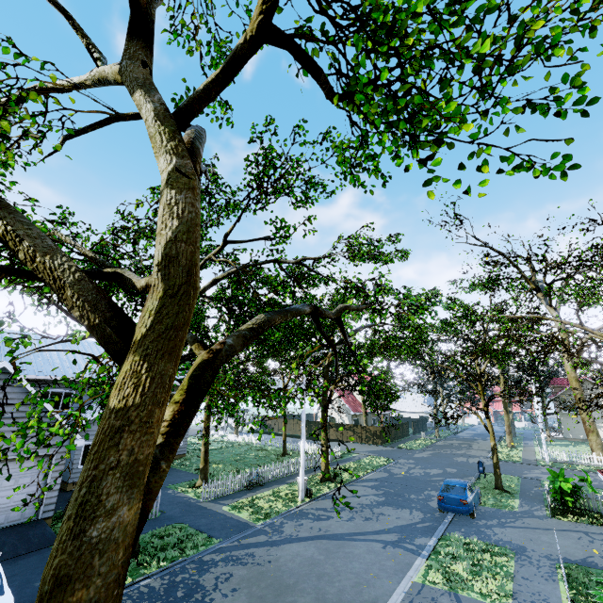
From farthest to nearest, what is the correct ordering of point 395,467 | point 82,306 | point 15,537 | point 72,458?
point 395,467, point 72,458, point 15,537, point 82,306

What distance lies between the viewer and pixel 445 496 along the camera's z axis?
15.9 meters

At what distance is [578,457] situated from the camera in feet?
108

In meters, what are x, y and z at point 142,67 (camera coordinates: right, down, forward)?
(-1.81, -2.66, 3.43)

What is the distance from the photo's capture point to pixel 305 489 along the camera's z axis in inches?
715

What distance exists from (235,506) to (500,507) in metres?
15.0

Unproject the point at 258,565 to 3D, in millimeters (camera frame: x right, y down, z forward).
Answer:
(-1545, 9526, 10867)

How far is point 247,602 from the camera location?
893 centimetres

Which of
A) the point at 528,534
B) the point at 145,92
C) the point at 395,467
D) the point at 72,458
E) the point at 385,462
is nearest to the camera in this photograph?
the point at 145,92

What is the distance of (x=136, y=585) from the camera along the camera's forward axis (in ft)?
31.6

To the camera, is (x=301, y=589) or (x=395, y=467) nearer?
(x=301, y=589)

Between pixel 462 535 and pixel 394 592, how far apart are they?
5.99 meters

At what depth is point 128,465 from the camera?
6.44ft

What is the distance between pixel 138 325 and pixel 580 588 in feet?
51.3

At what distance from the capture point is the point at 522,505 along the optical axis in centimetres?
1752

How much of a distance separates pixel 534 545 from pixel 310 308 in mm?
16025

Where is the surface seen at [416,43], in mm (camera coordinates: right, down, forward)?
(1299, -2901, 3395)

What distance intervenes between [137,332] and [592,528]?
22.1 meters

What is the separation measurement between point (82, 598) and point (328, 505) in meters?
18.4

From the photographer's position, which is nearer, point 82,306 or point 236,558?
point 82,306

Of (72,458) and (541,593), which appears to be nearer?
(541,593)

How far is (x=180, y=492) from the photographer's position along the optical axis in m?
17.8

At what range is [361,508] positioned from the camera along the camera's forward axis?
1670 cm
